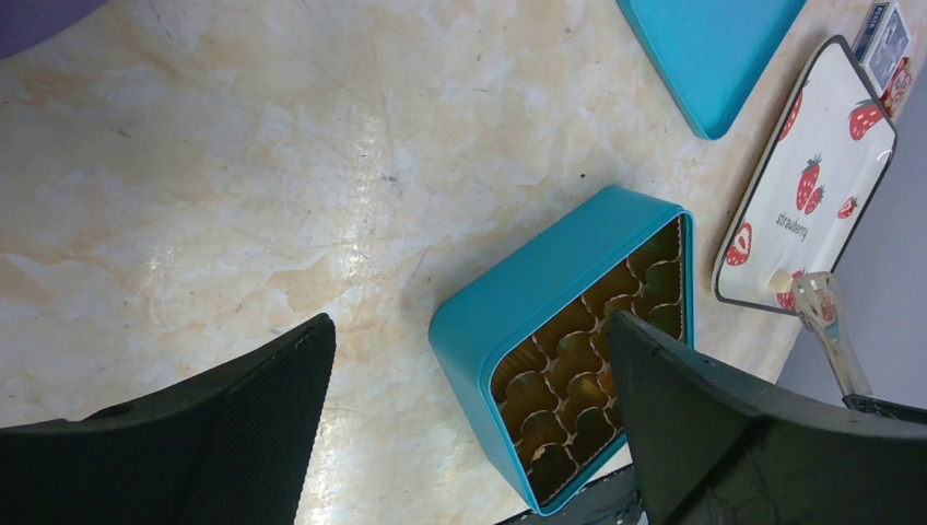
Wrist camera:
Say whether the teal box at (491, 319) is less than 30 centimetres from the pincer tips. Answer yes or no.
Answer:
Yes
